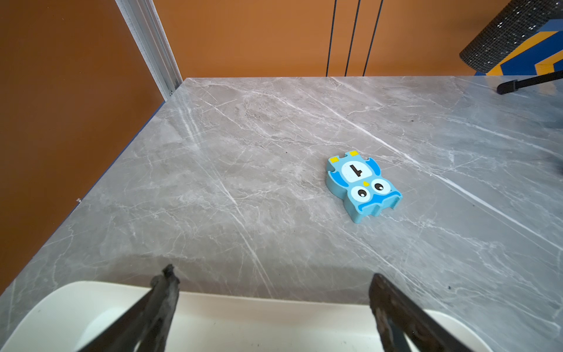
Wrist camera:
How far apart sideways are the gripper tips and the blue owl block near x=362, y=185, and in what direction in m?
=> Right: 0.085 m
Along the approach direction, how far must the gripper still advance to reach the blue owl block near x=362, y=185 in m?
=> Approximately 0.106 m
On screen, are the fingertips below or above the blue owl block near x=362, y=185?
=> Below
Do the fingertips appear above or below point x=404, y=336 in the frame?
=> Above
